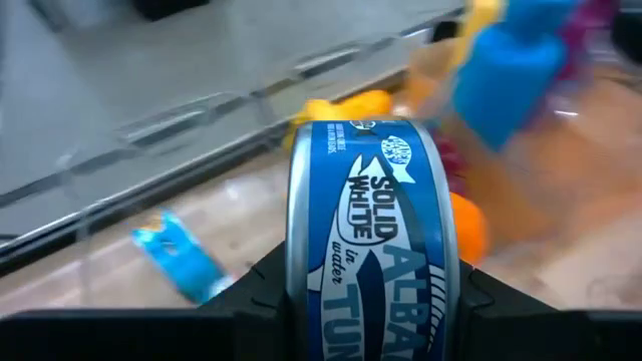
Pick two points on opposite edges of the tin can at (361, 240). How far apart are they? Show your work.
Physical span ≈ 3.4 cm
Endpoints: (286, 240), (455, 240)
Span in the image = 455 − 286 = 169 px
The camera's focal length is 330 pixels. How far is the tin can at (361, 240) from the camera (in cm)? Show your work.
Depth = focal length × physical span / span in the image = 330 × 3.4 / 169 = 6.6 cm
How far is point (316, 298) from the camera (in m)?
0.06
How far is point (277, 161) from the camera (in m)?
0.39
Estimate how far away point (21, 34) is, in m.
2.04
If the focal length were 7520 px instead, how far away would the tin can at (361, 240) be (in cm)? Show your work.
Depth = focal length × physical span / span in the image = 7520 × 3.4 / 169 = 151.3 cm
